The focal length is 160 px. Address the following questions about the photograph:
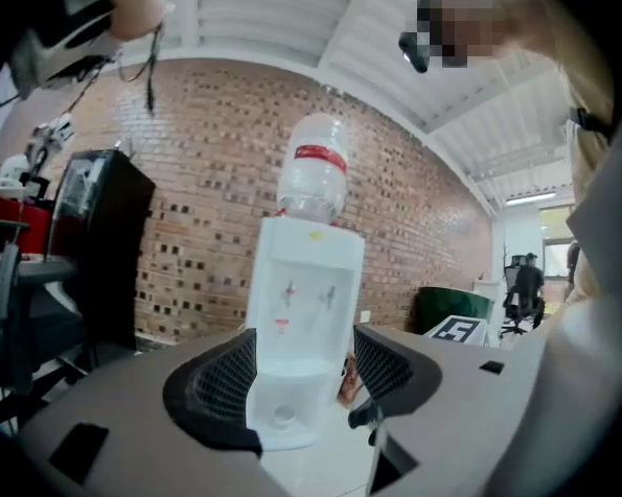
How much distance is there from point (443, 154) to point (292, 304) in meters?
3.066

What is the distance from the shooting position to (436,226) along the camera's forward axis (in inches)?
62.32

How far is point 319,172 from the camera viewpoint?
0.473 meters

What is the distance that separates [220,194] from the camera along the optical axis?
0.837m

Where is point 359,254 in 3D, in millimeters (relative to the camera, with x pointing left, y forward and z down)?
(-141, 451, 17)

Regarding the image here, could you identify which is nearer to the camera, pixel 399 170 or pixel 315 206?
pixel 315 206

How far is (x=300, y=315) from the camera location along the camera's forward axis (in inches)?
16.22

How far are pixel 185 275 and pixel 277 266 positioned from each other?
0.743 meters

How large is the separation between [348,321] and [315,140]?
593mm

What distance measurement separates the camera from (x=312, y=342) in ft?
1.380

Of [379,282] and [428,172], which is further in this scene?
[428,172]

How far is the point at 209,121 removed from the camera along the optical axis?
31.46 inches

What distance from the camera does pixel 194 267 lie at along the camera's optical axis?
2.543ft

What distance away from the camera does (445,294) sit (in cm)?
97.1

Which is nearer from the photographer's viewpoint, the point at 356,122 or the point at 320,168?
the point at 320,168

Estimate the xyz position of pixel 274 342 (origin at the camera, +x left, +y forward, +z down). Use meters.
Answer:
(0.101, 0.392, 0.262)

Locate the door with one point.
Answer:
(286, 404)

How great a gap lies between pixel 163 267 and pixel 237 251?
0.462 meters
